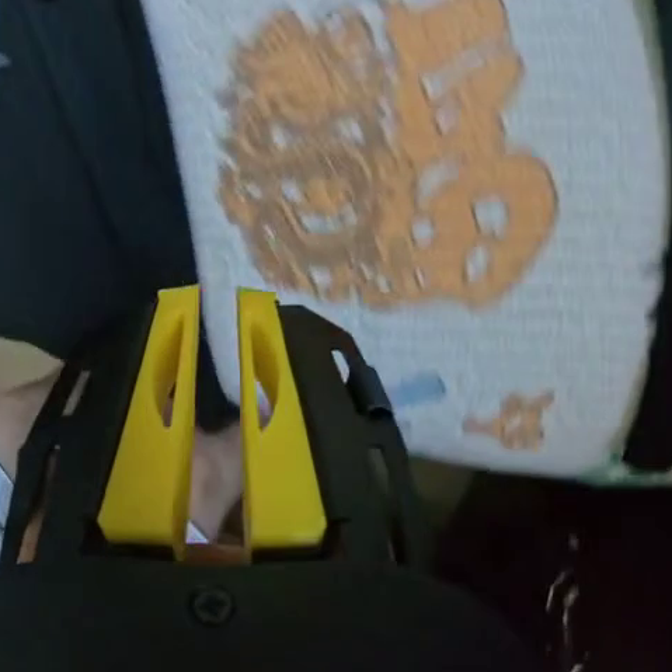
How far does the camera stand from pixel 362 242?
17.4cm

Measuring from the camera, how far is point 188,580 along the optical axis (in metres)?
0.047

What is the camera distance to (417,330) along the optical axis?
0.189m

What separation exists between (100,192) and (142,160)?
37 mm

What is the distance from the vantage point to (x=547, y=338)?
179 mm

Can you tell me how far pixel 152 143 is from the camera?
0.168 m

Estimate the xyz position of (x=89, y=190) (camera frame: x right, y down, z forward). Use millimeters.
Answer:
(-139, -85, 186)

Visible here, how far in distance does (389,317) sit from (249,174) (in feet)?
0.305

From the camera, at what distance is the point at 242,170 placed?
0.169 meters

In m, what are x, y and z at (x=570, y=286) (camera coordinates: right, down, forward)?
(0.106, -0.019, 0.166)

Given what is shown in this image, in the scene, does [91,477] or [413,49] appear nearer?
[91,477]

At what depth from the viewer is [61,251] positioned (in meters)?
0.213

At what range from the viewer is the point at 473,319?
0.596ft

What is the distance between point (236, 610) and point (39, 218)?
26.6cm

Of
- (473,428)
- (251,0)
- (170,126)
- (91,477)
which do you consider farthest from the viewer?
(473,428)

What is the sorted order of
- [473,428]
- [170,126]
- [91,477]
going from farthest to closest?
[473,428] > [170,126] > [91,477]

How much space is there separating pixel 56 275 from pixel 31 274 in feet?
0.099

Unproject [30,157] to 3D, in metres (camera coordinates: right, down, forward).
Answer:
(-0.189, -0.115, 0.181)

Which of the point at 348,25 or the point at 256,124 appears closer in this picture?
the point at 348,25

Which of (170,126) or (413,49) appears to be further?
(170,126)

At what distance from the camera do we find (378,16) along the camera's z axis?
125mm

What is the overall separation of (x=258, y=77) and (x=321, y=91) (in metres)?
0.029

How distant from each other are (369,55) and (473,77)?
0.136ft
